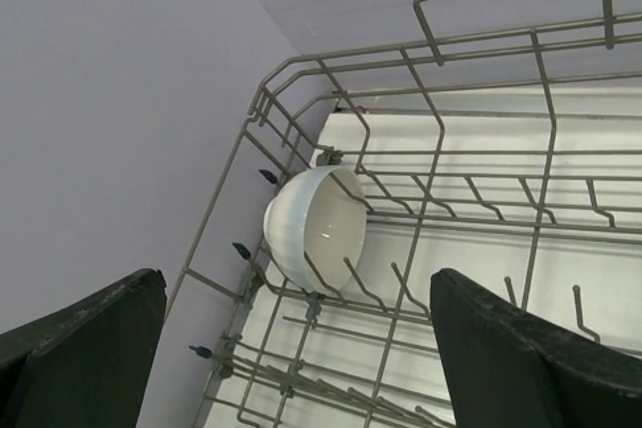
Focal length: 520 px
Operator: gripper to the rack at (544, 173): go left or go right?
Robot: Right
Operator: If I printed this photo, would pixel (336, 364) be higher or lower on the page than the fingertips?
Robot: Lower
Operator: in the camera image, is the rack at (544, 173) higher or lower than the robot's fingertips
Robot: Higher
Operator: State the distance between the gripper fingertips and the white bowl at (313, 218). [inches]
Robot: 12.9 in
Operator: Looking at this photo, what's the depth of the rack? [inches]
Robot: 19.0 in
